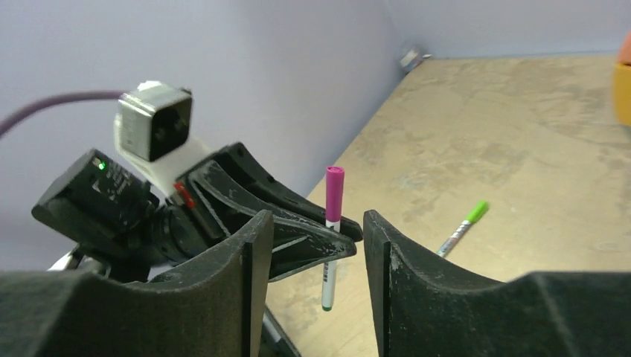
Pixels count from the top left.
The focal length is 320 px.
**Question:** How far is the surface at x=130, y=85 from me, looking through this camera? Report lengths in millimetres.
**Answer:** 564

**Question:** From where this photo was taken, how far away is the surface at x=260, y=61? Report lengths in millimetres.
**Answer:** 676

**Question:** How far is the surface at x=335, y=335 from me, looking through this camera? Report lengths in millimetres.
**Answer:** 516

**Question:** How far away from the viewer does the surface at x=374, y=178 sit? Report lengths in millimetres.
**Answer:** 680

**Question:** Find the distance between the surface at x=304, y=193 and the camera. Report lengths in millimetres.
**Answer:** 822

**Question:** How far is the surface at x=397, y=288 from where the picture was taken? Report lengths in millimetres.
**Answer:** 84

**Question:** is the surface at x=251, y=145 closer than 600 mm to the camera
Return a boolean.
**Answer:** false

